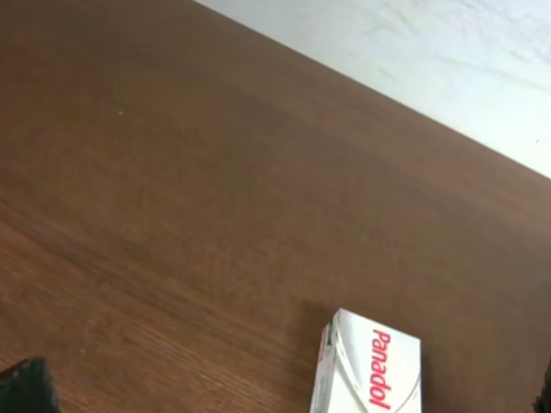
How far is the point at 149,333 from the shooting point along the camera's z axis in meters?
0.263

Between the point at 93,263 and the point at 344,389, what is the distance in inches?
5.99

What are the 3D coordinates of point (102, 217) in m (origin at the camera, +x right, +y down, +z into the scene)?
(-0.105, 0.007, 0.313)

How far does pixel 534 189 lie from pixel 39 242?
49.3 cm

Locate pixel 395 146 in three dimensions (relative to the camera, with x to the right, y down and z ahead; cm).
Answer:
(12.3, -6.2, 50.9)

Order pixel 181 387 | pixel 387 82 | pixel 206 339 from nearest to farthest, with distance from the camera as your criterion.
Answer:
pixel 181 387
pixel 206 339
pixel 387 82

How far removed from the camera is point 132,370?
0.246 m

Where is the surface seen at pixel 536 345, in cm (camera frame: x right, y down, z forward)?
(18.8, 10.1, 35.1)

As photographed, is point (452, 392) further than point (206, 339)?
Yes

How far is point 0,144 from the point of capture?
13.06 inches

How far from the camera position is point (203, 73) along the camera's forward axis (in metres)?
0.491

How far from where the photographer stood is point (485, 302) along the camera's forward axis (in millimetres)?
369

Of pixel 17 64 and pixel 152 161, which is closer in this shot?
pixel 152 161

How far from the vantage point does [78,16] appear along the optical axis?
0.495 m

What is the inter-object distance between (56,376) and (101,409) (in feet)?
0.084

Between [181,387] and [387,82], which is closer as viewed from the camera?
[181,387]

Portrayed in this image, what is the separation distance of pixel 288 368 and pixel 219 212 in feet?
0.400

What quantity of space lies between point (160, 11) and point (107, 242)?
1.169 ft

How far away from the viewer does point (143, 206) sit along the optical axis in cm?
33.1

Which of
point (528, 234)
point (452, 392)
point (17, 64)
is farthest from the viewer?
point (528, 234)

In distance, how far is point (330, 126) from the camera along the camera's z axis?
19.53 inches

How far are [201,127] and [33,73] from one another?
136mm

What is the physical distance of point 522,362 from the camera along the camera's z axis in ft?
1.093
